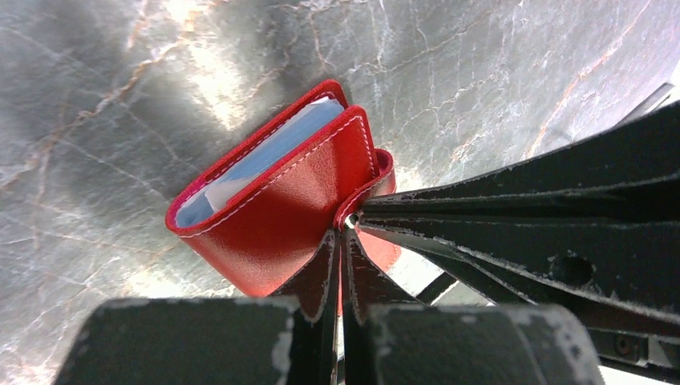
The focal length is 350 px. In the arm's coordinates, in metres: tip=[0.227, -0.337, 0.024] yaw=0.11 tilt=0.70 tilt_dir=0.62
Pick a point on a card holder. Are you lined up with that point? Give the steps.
Card holder: at (256, 240)
Going straight down, the gripper lands at: (318, 217)
Error right in the image ≈ -0.037 m
Error up in the image ≈ 0.017 m (as if seen from straight overhead; perspective puts the point's pixel below the landing spot)
Image right, in the arm's axes = (cos(yaw), sin(yaw)) = (cos(0.11), sin(0.11)) = (0.994, 0.110)
Image up, in the arm's axes = (-sin(yaw), cos(yaw)) = (-0.110, 0.994)
Move = error right · image right + error up · image up = -0.037 · (0.994, 0.110) + 0.017 · (-0.110, 0.994) = (-0.039, 0.013) m
Target = tip + move = (0.227, -0.337) + (-0.039, 0.013) = (0.188, -0.324) m
Length of the move = √((-0.039)² + 0.013²) = 0.041 m
Lined up (within 0.02 m)? 0.041 ≥ 0.02, so no
